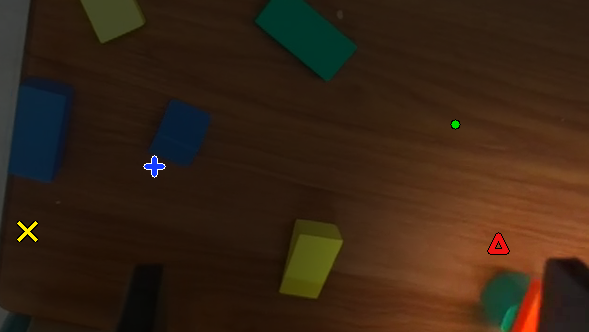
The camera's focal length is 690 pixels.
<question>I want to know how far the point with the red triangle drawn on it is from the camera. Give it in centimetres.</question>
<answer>Around 49.7cm</answer>
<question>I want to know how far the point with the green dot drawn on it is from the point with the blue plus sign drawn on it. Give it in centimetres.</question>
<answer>Around 20.2cm</answer>
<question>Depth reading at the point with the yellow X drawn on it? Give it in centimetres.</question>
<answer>Around 46.0cm</answer>
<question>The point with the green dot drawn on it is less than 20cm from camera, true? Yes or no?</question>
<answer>No</answer>
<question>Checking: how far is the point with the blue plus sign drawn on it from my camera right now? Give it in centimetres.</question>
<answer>Around 45.8cm</answer>
